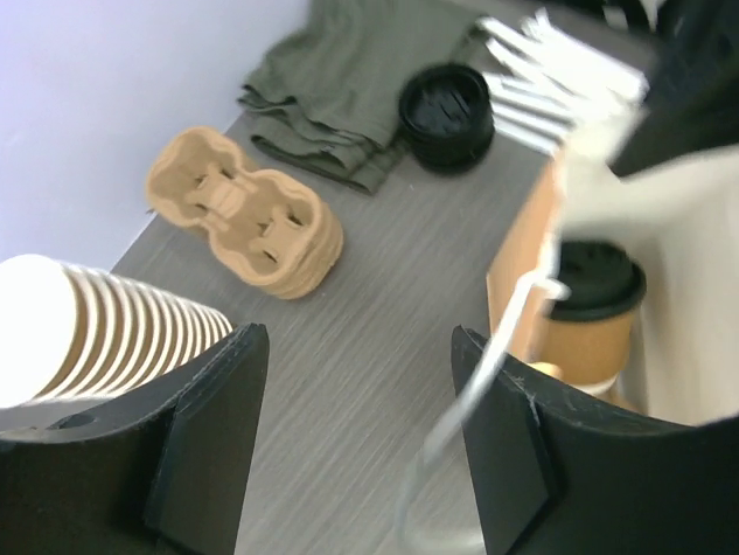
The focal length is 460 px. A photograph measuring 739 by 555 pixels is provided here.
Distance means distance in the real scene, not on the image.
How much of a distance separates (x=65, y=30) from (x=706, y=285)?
55.1 cm

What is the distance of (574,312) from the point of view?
304 millimetres

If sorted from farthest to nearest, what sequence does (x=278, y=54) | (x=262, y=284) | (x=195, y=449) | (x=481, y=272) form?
(x=278, y=54)
(x=481, y=272)
(x=262, y=284)
(x=195, y=449)

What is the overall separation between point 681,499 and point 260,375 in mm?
116

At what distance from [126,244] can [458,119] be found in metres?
0.450

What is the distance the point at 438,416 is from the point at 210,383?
0.379 meters

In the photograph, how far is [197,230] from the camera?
1.517 ft

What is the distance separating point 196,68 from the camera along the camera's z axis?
53.1cm

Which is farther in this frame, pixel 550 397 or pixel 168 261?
pixel 168 261

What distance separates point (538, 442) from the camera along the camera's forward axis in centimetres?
7.7

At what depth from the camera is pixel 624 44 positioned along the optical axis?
0.487 m

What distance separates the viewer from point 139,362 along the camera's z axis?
0.316 metres

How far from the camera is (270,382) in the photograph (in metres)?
0.500

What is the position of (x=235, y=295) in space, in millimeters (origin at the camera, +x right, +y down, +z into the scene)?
(-159, 21, 542)

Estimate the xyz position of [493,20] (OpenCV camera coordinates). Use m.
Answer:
(0.140, -0.291, 0.516)

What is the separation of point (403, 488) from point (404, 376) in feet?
0.346

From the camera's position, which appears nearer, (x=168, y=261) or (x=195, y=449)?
(x=195, y=449)

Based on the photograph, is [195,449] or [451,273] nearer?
[195,449]

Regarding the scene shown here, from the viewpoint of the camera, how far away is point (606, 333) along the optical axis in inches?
12.13

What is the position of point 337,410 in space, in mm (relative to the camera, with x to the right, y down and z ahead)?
(-33, 137, 471)

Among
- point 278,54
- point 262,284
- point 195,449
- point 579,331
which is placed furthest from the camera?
point 278,54

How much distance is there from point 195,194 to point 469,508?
0.427 metres

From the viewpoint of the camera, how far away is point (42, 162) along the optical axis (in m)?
0.467
